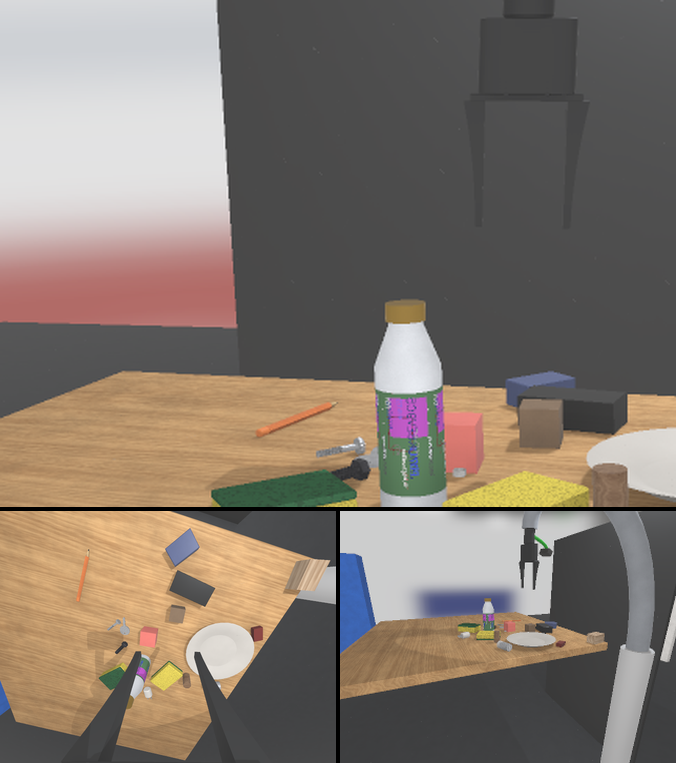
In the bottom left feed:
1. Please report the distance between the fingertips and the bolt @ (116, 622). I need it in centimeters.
Something like 23 centimeters.
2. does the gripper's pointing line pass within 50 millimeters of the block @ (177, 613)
yes
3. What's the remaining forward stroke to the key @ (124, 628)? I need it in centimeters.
20 centimeters or so.
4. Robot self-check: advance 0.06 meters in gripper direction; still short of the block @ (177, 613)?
yes
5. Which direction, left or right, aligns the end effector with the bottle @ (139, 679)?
Left, no doubt.
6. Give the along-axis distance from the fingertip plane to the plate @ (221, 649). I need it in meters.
0.17 meters ahead.
